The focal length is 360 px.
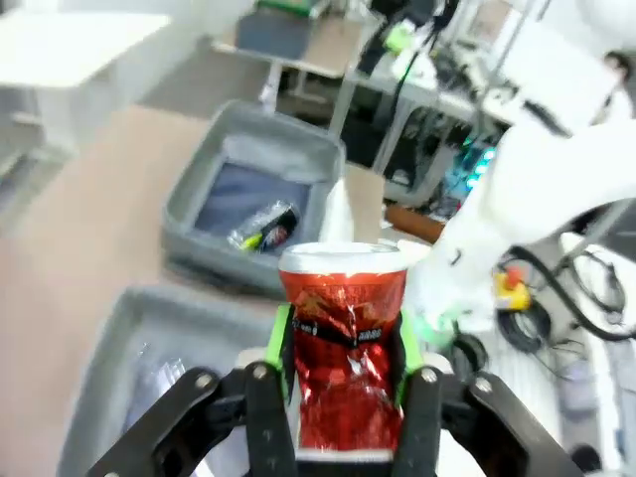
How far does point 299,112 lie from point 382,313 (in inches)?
87.05

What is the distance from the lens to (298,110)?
2184mm

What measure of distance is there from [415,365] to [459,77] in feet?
5.55

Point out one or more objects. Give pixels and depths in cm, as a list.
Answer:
- red can [344,298]: 13.3 cm

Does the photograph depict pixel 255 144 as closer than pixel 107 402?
No

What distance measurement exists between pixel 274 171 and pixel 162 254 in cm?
26.2

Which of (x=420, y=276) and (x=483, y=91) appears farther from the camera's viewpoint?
(x=483, y=91)

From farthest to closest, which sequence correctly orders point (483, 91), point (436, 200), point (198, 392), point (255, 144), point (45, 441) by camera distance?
point (436, 200)
point (483, 91)
point (255, 144)
point (45, 441)
point (198, 392)

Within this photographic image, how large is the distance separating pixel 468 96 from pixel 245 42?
3.129 ft

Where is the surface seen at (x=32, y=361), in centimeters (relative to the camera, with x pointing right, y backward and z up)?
(-38.4, -35.6, -15.8)

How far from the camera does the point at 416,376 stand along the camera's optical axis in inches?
4.33

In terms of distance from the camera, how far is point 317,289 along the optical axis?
13.6 centimetres

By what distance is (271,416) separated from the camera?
0.310ft

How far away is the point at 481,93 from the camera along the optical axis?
133.7 cm

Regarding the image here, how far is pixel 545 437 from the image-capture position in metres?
0.08

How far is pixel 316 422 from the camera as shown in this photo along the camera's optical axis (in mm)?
131

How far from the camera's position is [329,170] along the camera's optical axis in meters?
0.65

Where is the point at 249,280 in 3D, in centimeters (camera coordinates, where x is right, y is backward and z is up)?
(-9.2, -48.2, -5.0)
